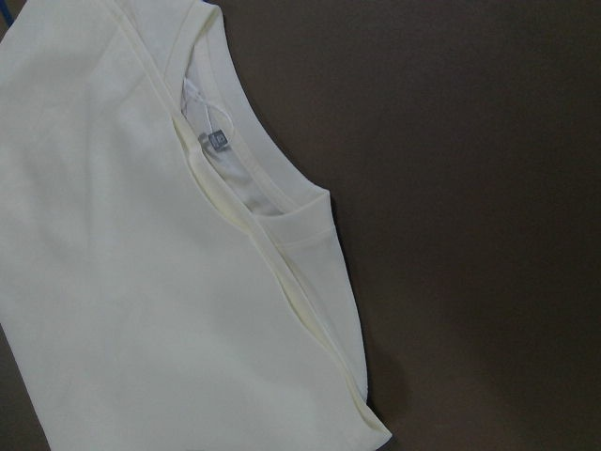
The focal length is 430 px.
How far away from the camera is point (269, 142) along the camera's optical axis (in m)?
0.282

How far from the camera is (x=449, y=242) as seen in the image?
0.236 meters

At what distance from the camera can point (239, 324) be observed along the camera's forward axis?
29.4 centimetres

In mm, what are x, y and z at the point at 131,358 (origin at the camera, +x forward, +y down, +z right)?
(334, 103, -131)

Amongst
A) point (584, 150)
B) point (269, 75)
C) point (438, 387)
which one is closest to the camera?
point (584, 150)

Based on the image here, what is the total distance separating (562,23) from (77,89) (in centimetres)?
35.7

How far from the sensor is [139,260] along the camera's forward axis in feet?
1.092

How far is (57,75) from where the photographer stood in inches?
15.17

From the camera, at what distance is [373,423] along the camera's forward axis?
252 millimetres

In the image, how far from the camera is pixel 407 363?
0.805 ft

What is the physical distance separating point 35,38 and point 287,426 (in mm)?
405

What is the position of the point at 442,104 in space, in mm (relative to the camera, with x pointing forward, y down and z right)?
(239, -66, 78)

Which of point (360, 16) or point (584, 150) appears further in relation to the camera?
point (360, 16)

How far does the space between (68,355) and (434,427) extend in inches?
11.93

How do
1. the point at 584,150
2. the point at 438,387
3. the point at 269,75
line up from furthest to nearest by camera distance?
1. the point at 269,75
2. the point at 438,387
3. the point at 584,150

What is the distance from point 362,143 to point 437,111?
0.147ft

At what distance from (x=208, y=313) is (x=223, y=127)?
5.10 inches

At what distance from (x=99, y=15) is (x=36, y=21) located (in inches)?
3.54

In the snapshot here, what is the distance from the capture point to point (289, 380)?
0.912ft

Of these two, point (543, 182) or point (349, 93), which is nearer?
point (543, 182)

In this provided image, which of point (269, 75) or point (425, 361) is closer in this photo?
point (425, 361)

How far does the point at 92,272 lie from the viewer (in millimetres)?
357

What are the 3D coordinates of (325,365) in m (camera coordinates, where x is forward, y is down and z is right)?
(0.267, 0.086, 0.015)
